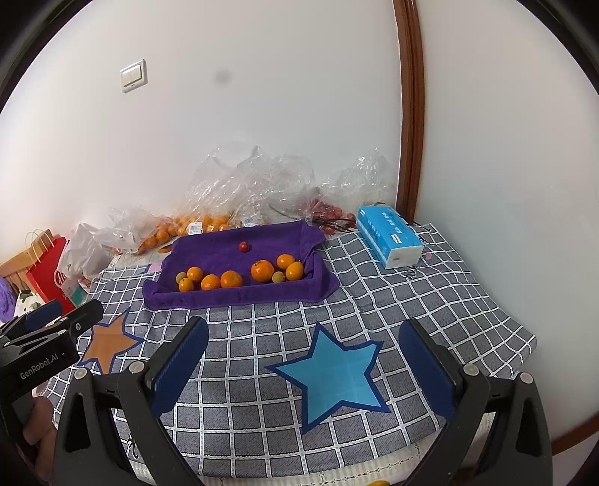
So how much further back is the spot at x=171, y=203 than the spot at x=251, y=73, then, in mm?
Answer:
170 millimetres
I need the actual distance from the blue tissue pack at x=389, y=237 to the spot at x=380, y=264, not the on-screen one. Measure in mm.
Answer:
59 millimetres
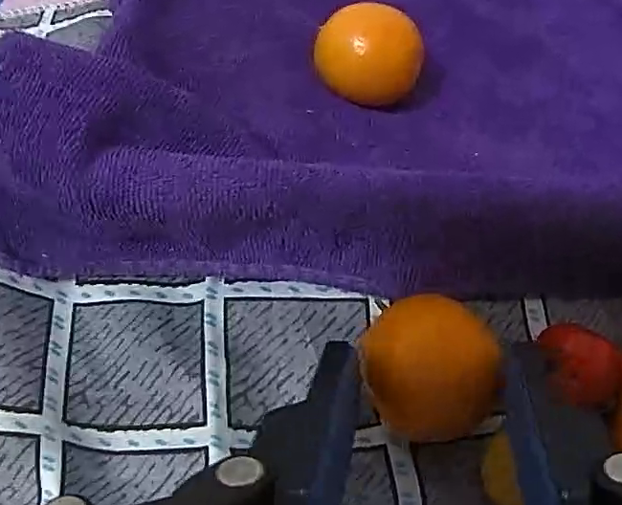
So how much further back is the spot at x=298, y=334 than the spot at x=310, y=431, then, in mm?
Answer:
55 millimetres
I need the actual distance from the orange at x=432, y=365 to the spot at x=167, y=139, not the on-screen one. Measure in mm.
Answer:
80 millimetres
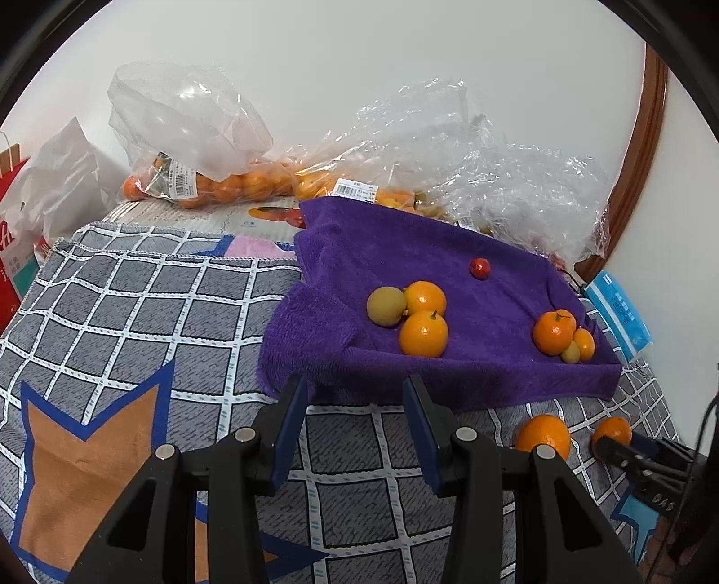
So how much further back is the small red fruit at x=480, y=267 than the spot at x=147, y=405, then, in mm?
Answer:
174 millimetres
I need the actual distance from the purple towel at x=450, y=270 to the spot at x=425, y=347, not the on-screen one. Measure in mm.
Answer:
155 millimetres
